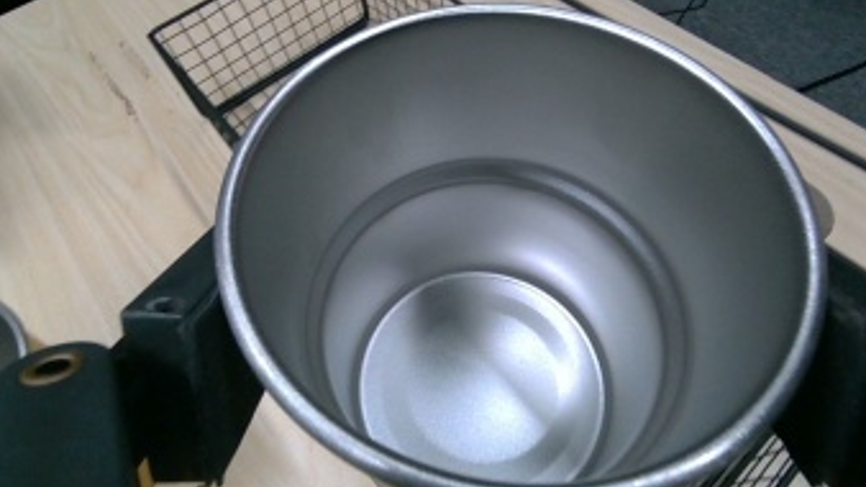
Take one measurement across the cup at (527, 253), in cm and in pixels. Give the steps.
Actual size ~ 7.4 cm
Opposite edges: (216, 253), (823, 253)
Size in the image = 823 - 216 = 607 px
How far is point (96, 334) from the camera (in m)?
0.305
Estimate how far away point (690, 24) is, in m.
1.320
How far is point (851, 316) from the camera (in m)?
0.064
